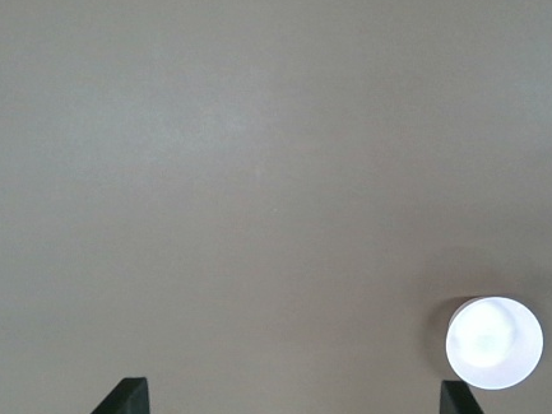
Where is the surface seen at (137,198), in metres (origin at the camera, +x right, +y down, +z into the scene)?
(-0.180, -0.011, 0.669)

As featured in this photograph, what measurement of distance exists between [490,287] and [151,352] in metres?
0.464

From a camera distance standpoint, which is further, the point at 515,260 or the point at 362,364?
the point at 362,364

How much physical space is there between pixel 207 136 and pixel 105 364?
347mm

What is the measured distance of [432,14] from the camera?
59.2 centimetres

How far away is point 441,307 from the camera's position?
2.057 ft

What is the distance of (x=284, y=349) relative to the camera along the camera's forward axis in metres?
0.662

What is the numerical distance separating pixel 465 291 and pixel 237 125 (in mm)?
365

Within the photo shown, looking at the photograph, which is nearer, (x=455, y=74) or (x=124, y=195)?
(x=455, y=74)

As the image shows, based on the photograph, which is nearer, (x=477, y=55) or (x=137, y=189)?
(x=477, y=55)

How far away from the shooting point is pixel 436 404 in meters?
0.641

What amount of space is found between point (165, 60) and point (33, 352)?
1.444 ft

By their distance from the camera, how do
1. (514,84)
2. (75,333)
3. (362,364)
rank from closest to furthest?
1. (514,84)
2. (362,364)
3. (75,333)

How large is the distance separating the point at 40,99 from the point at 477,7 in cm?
56.5

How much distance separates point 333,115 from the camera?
622mm

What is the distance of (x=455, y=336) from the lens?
61.9 centimetres

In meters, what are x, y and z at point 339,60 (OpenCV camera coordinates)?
(0.080, -0.182, 0.614)

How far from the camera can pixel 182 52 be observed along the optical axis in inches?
25.23

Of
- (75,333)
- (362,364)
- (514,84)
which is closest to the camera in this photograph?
(514,84)

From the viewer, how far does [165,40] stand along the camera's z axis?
0.642 m

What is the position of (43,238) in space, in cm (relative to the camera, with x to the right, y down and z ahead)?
(-30.9, 4.4, 69.3)

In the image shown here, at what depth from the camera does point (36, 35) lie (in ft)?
2.183

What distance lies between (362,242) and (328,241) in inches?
1.76
